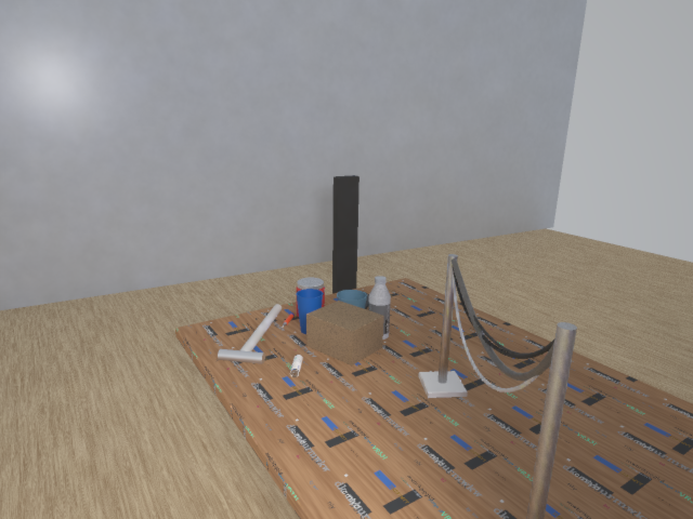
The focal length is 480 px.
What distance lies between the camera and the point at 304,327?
1.296m

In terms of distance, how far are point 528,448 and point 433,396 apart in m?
0.214

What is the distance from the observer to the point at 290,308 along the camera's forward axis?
4.834ft

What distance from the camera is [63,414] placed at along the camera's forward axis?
6.844 feet

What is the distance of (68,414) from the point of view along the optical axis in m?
2.087

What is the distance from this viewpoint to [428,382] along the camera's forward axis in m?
1.053

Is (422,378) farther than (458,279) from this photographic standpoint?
Yes

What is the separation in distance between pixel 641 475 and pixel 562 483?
0.146 metres

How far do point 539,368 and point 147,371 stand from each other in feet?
7.452

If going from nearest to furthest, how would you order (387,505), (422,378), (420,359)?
(387,505) < (422,378) < (420,359)

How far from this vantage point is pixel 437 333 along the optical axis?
52.07 inches

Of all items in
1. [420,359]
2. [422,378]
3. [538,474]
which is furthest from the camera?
[420,359]

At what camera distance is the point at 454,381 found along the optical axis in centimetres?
105.9

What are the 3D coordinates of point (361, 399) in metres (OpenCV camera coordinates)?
(0.031, 0.298, 1.011)

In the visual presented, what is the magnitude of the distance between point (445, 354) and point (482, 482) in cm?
29.2

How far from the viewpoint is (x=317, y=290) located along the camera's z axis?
1.319 metres

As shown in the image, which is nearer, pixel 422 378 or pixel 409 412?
pixel 409 412

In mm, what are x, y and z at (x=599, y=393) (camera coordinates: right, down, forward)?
(557, 295, 1050)

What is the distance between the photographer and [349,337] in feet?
3.706

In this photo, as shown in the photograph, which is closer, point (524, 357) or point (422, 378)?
point (524, 357)

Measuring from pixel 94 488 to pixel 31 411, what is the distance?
66.7 centimetres

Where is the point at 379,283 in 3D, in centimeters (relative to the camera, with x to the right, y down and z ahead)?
(8.6, 6.4, 124.8)

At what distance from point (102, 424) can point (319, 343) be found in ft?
4.478
